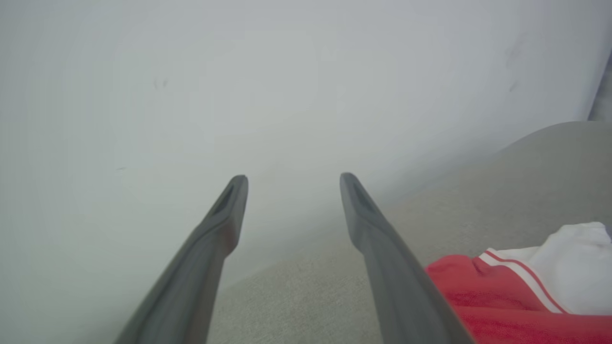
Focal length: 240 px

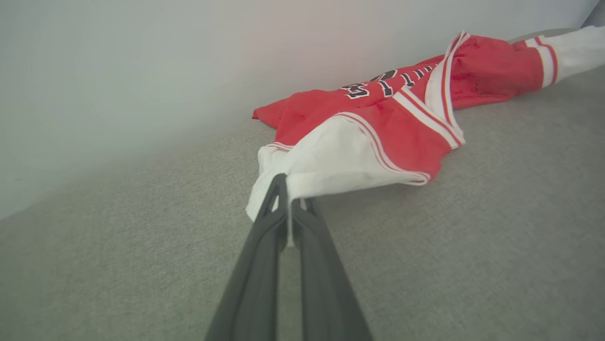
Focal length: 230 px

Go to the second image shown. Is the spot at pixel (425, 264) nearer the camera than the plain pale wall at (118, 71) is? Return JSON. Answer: {"estimate": true}
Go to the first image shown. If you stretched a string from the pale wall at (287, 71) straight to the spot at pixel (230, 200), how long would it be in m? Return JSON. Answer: {"estimate_m": 0.316}
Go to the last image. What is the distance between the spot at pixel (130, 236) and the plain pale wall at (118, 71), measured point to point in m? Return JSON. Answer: {"estimate_m": 0.258}
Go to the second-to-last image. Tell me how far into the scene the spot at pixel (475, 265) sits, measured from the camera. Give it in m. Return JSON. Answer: {"estimate_m": 0.255}
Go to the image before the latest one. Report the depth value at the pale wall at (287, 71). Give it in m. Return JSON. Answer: {"estimate_m": 0.364}
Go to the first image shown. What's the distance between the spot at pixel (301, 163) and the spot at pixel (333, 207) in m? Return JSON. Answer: {"estimate_m": 0.129}
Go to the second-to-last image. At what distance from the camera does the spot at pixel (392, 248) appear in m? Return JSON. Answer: {"estimate_m": 0.068}
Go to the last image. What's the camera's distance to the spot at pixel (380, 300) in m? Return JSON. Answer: {"estimate_m": 0.146}
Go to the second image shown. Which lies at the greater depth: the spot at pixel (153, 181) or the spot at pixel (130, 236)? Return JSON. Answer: {"estimate": "spot at pixel (153, 181)"}
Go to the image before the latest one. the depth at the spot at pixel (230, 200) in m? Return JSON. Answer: {"estimate_m": 0.091}
